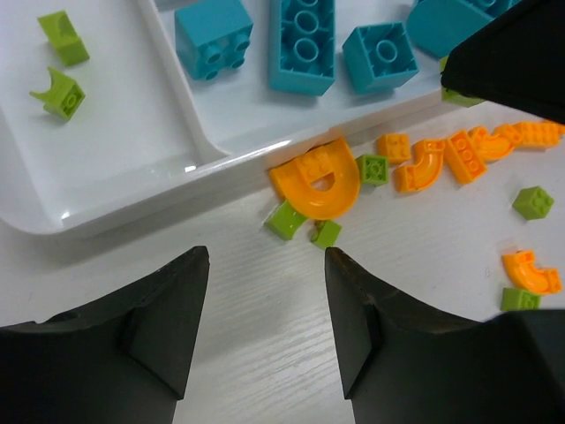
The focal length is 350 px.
Q1. Which way would a fan aimed from the small green brick seen at (x=532, y=203) at the teal-blue plastic brick seen at (x=213, y=28) push the air, left or right as seen by the camera?
a. right
b. left
A1. b

Q2. If the camera photo were rotated 180 degrees, which side of the teal-blue plastic brick seen at (x=213, y=28) would the small green brick seen at (x=532, y=203) appear on: right or left?
a. right
b. left
A2. b

